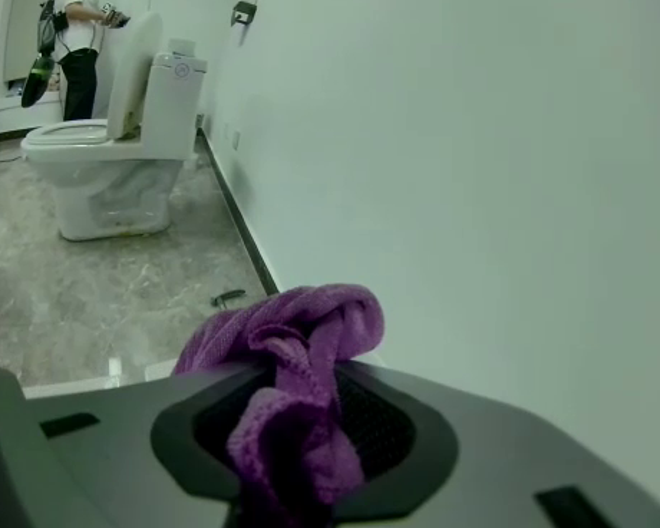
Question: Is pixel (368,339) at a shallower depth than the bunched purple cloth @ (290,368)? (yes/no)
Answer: no

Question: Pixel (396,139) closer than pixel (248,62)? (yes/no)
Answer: yes

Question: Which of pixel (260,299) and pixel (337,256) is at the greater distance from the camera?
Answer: pixel (260,299)

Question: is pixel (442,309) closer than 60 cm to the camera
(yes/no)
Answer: yes

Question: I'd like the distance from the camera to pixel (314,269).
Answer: 55.8 cm

